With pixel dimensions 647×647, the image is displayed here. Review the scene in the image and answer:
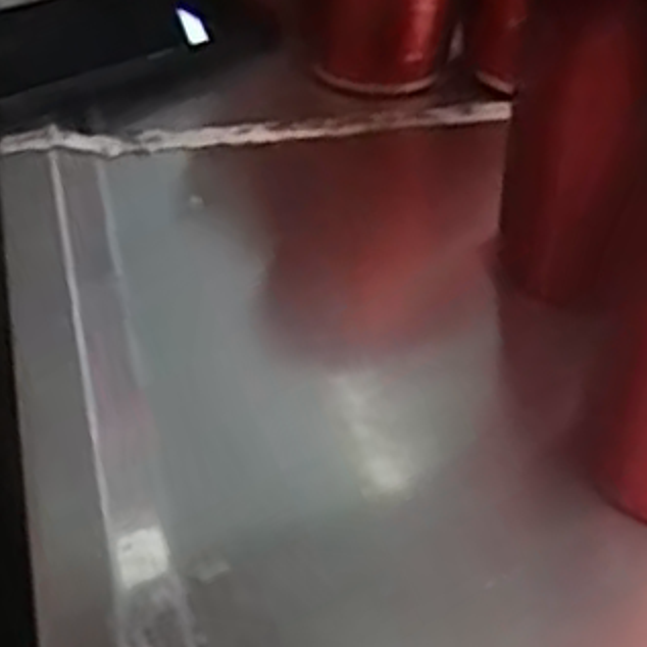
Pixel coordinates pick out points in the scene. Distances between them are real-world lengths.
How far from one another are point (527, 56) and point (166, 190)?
0.655 ft

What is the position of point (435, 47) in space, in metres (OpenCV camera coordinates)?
(0.056, -0.137, 0.626)

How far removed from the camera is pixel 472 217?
0.546m

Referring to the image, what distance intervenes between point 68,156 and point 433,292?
0.575 feet

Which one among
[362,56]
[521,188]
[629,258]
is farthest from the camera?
[362,56]

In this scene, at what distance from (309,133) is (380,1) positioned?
0.072 metres

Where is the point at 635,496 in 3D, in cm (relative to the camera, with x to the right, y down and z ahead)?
(10.8, 6.0, 43.9)

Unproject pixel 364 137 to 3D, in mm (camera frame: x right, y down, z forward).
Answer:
(20, -91, 617)

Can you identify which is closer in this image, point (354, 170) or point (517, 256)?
point (517, 256)

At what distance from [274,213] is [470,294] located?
126 mm

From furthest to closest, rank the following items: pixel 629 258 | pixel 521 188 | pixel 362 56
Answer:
1. pixel 362 56
2. pixel 521 188
3. pixel 629 258

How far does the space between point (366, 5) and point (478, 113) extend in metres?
0.078

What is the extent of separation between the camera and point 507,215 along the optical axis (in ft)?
1.772

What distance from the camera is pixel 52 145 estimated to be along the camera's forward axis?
56.9 cm

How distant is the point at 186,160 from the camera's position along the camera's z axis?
23.51 inches

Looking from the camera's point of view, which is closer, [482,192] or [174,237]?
[482,192]

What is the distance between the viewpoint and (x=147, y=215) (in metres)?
0.617

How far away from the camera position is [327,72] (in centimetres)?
64.0

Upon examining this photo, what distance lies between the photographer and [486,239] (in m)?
0.551

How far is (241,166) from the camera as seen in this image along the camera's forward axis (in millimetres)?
611

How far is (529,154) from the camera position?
1.682 ft

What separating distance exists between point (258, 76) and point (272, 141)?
0.055m

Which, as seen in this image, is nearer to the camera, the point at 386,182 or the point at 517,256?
the point at 517,256
